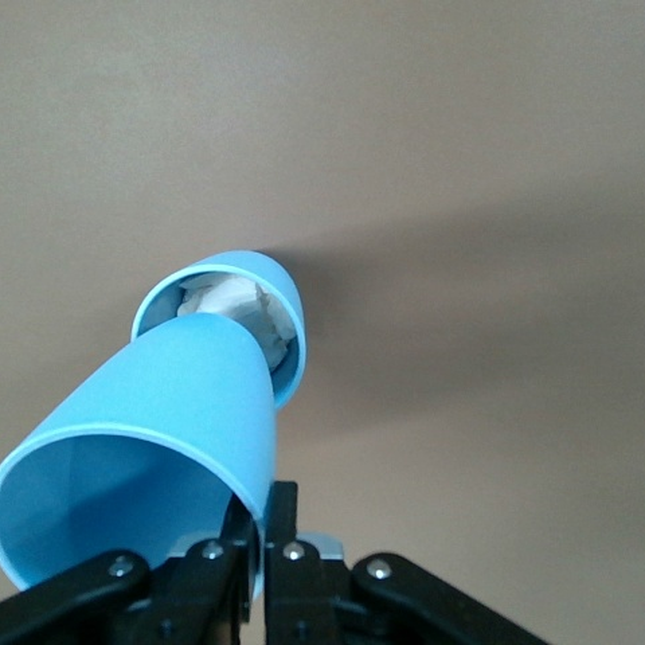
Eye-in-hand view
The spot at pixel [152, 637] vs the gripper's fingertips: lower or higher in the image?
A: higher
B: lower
B
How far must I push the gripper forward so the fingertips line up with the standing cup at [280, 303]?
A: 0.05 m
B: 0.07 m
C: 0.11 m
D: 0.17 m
C
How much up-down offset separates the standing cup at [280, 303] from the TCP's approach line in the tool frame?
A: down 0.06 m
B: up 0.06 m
B
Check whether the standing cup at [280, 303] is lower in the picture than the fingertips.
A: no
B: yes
A
